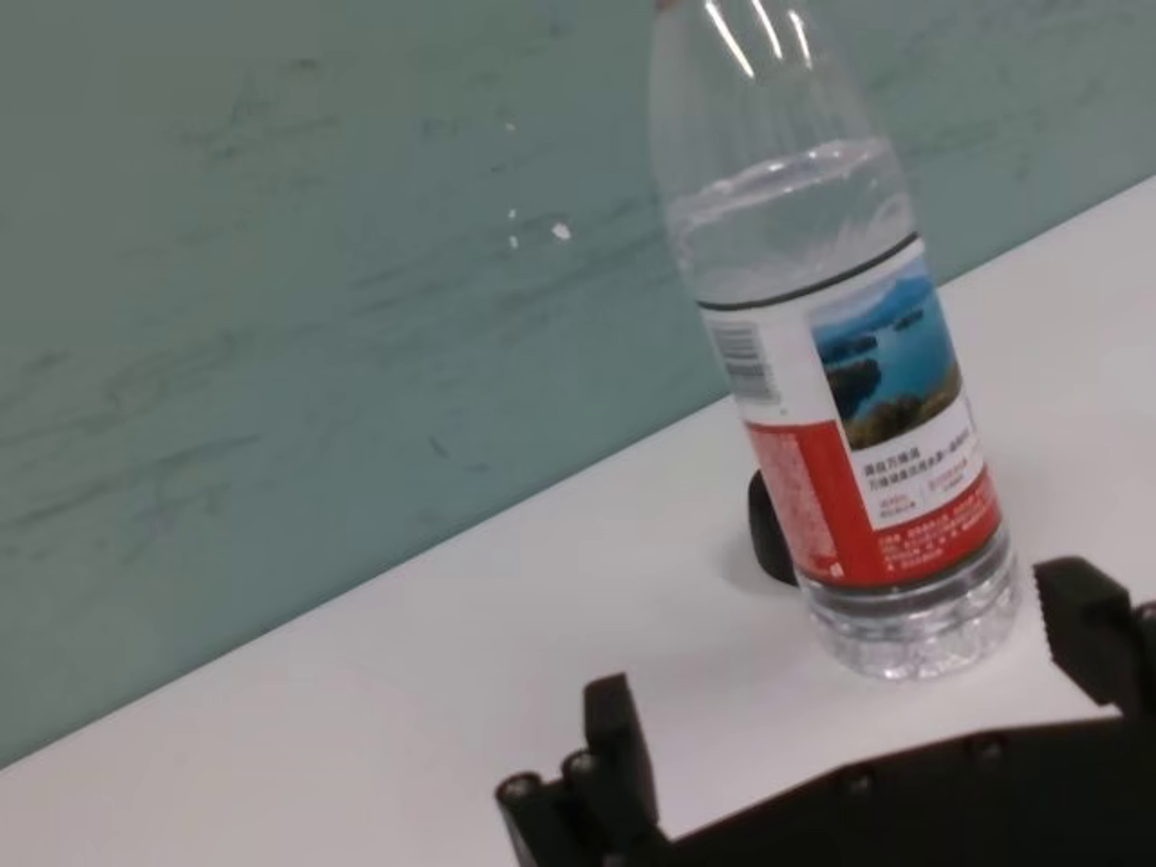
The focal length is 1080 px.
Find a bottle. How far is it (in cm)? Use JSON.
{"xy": [797, 244], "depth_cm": 27.3}
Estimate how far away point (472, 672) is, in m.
0.427
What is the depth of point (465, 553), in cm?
54.3
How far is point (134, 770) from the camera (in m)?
0.457
